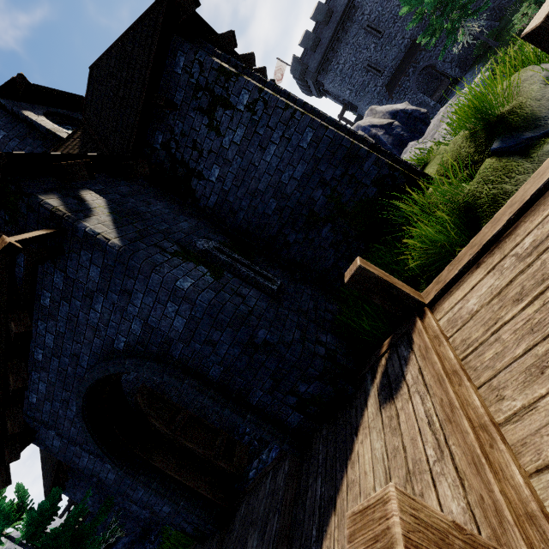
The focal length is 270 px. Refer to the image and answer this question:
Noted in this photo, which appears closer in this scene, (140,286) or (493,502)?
(493,502)

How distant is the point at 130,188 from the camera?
6.01 m

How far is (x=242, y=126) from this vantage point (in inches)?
226

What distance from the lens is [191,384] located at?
171 inches

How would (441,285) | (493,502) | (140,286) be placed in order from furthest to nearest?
(140,286) > (441,285) > (493,502)

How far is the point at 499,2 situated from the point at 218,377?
4503 cm

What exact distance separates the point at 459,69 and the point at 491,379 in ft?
127

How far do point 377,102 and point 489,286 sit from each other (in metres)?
36.2

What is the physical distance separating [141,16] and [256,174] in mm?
3639

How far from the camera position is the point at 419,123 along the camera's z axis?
36.8ft

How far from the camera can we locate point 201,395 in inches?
170

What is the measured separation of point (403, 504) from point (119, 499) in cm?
1708

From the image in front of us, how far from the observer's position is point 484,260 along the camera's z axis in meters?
3.14

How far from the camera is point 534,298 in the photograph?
230 centimetres

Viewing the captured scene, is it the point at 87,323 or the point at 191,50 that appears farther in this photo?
the point at 191,50

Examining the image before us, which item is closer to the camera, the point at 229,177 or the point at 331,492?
the point at 331,492

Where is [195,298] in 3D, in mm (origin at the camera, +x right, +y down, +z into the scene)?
(-1127, 335, 3898)

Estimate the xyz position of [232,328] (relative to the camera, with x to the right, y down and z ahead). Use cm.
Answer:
(-60, 77, 395)

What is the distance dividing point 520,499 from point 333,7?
133 ft

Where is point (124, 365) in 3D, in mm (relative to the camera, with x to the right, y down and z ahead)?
(-2443, 1491, 4480)

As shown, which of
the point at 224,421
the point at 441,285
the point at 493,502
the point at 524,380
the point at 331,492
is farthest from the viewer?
the point at 224,421

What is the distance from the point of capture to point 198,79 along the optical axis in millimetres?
5598

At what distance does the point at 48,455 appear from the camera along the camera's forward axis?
44.6 ft
